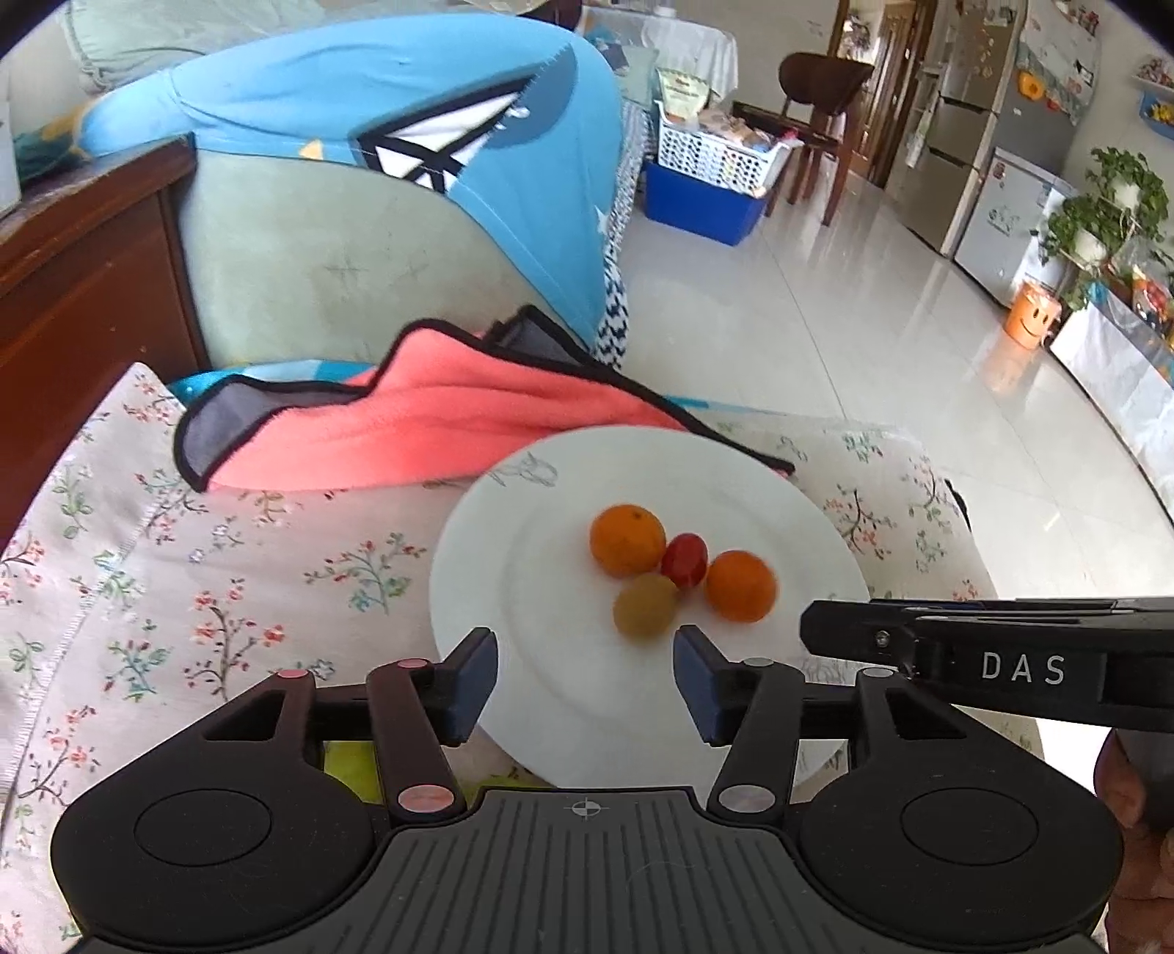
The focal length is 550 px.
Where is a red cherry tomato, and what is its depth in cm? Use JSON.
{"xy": [687, 558], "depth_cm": 23.9}
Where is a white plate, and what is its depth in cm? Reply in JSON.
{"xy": [585, 707], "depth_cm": 20.3}
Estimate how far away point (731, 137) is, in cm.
127.7
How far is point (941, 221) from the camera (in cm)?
213.1
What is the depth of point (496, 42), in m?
0.215
